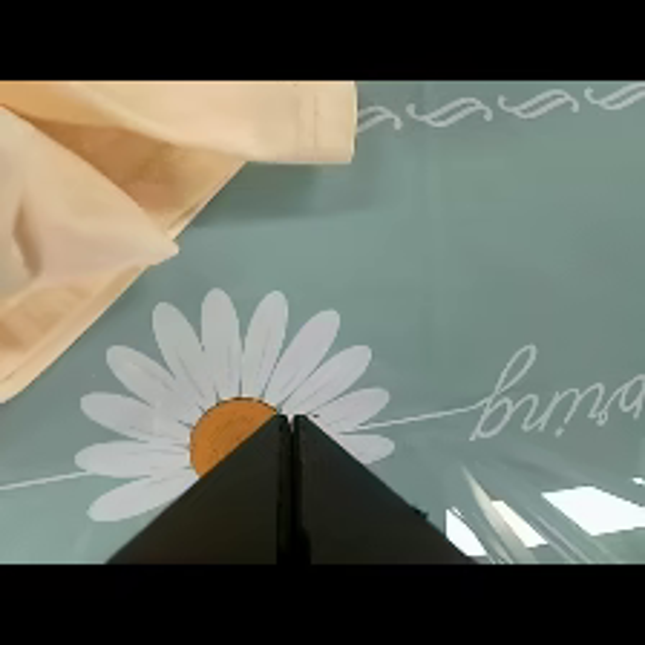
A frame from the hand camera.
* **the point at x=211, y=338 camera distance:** 0.249 meters.
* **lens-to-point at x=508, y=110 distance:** 0.250 meters.
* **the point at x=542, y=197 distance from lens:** 0.261 meters.
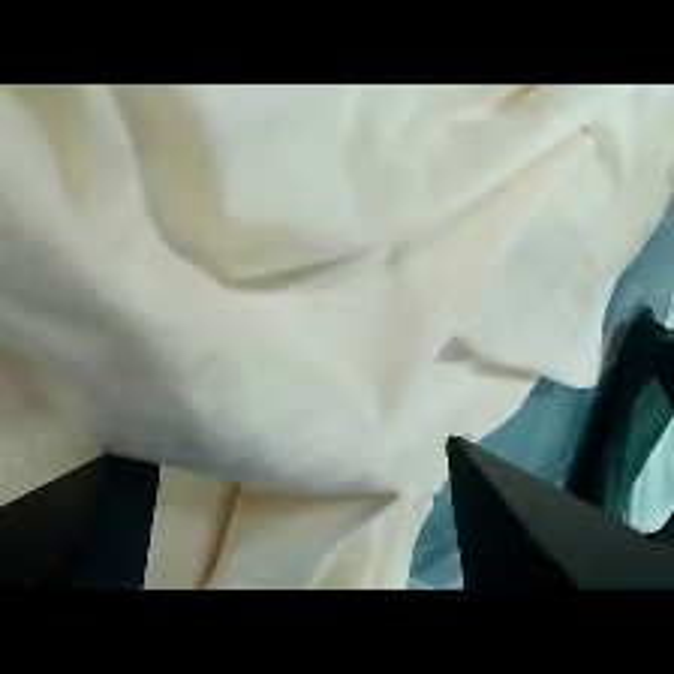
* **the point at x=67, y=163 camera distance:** 0.167 meters.
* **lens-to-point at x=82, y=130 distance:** 0.167 meters.
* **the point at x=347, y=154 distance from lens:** 0.243 meters.
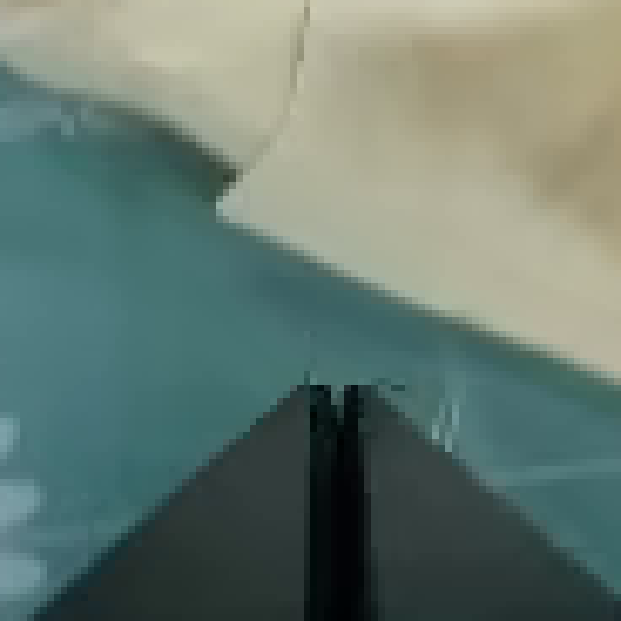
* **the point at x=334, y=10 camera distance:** 0.437 meters.
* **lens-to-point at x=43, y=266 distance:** 0.416 meters.
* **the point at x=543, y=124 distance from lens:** 0.463 meters.
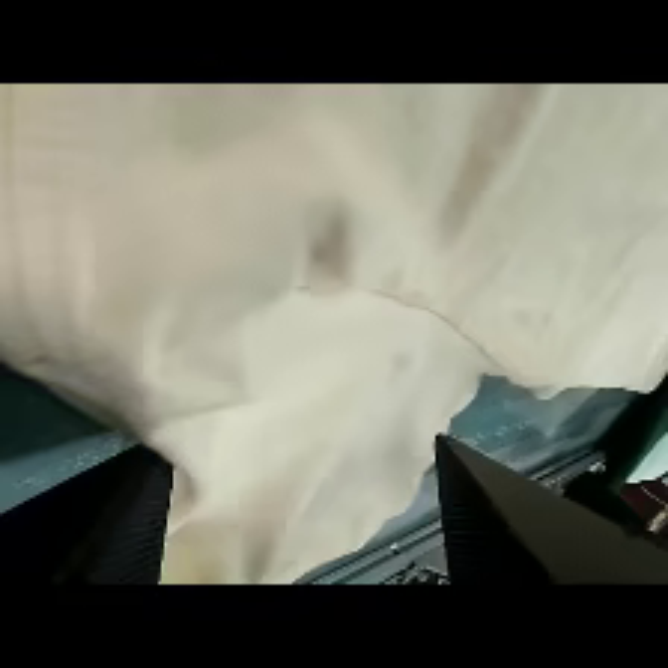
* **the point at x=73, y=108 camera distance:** 0.101 meters.
